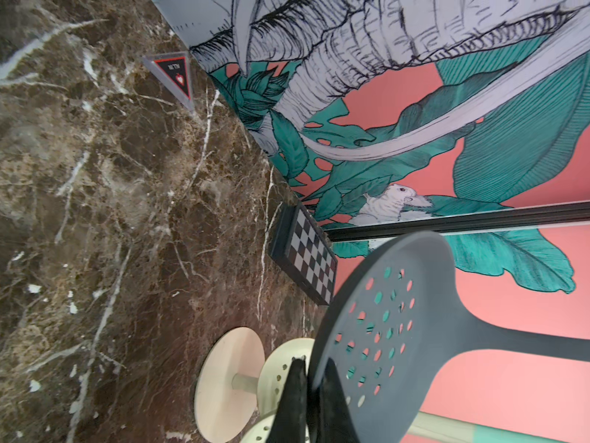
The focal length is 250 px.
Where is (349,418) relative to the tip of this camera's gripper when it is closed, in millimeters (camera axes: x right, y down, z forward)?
(8, -5, -30)

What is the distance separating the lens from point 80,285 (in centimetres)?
22.5

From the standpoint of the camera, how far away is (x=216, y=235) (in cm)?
36.7

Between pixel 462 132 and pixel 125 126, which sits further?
pixel 462 132

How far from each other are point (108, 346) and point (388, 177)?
0.54 m

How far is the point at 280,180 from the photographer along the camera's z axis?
1.743ft

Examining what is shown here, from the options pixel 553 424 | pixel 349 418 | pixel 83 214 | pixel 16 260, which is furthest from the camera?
pixel 553 424

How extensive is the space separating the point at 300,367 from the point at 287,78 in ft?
1.40

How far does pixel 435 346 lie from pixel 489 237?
2.063 feet

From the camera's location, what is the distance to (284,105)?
1.503 feet

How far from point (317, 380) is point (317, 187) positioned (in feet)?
1.89

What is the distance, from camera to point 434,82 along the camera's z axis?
371 mm

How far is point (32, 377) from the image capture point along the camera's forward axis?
19.5cm

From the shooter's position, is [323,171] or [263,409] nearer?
[263,409]

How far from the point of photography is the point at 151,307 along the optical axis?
277 mm

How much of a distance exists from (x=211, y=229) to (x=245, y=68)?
0.832 feet

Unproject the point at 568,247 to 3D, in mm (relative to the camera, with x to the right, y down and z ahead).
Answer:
(613, 55, 517)

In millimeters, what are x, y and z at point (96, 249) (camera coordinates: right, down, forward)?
(-183, 24, 239)

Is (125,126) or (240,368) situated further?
(240,368)

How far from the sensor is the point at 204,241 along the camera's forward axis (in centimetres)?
34.7

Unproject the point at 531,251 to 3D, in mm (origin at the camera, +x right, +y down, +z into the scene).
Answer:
(555, 65, 547)

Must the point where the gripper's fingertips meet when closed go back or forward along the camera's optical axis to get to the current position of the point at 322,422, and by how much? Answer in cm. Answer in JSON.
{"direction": "back", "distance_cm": 3.0}

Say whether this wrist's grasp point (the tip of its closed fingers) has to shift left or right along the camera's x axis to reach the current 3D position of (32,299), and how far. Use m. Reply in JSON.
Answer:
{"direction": "left", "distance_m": 0.206}

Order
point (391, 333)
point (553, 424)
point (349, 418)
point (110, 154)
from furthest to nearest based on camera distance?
point (553, 424) > point (110, 154) > point (391, 333) > point (349, 418)

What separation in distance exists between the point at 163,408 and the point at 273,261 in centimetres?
26.1

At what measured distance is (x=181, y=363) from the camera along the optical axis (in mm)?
301

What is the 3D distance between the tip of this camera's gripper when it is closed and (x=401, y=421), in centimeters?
7.2
